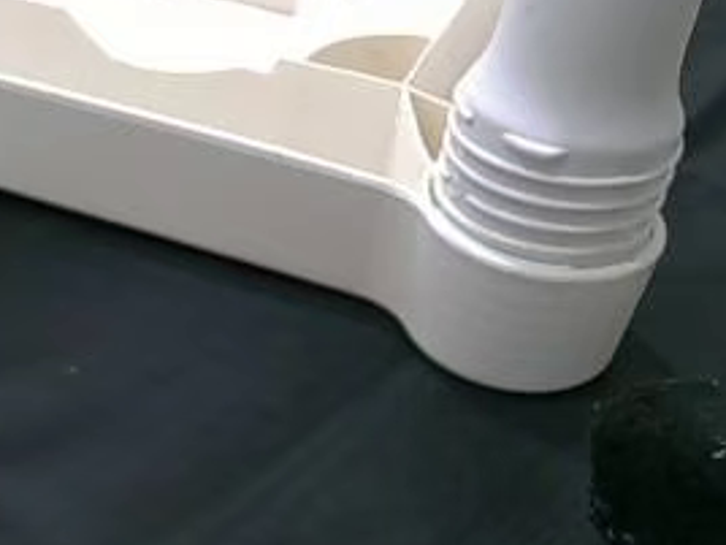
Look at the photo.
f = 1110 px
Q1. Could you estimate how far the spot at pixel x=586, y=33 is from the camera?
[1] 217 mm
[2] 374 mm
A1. 1

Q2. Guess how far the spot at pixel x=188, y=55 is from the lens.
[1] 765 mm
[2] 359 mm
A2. 2

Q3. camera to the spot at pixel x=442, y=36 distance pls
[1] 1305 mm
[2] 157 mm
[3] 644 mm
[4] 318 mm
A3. 4

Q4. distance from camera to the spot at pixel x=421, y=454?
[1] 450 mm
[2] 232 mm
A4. 2

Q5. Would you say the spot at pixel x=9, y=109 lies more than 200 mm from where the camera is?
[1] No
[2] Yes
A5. 2

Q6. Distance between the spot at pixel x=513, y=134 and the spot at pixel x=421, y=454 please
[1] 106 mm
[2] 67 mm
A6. 2

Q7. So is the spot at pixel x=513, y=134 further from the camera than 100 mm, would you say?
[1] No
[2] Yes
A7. 2

